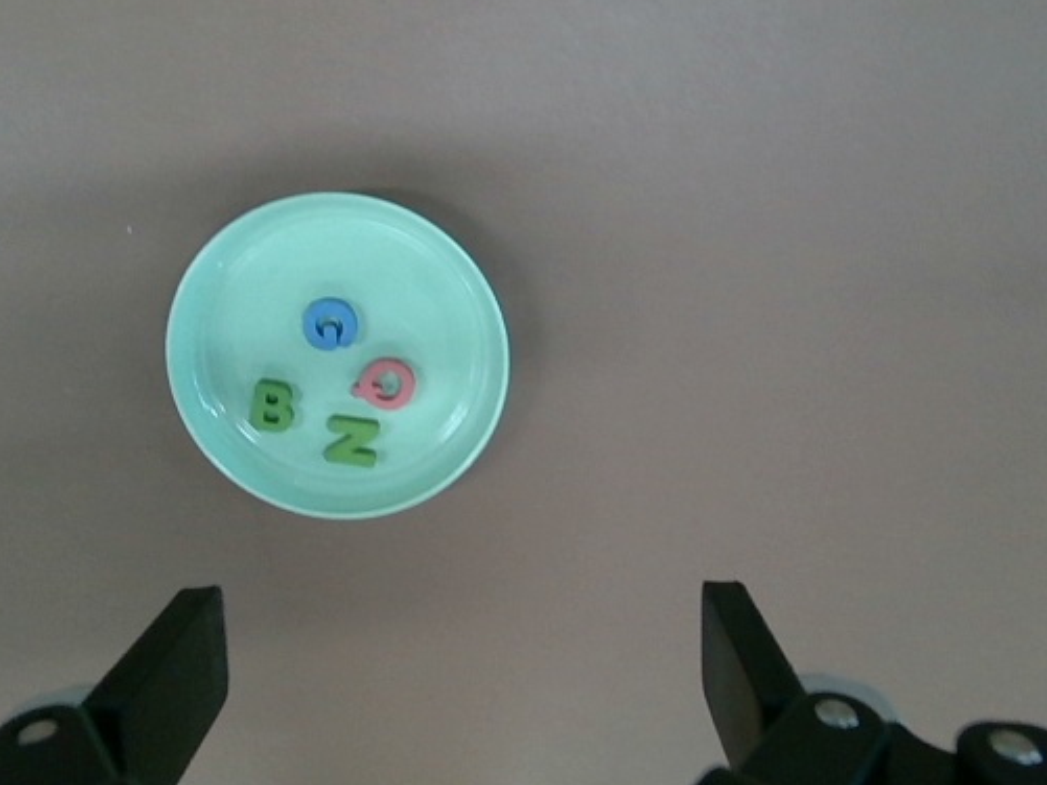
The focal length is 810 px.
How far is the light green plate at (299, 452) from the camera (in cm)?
47.4
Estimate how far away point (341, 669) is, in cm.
54.8
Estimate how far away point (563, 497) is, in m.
0.522
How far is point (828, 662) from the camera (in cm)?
55.7
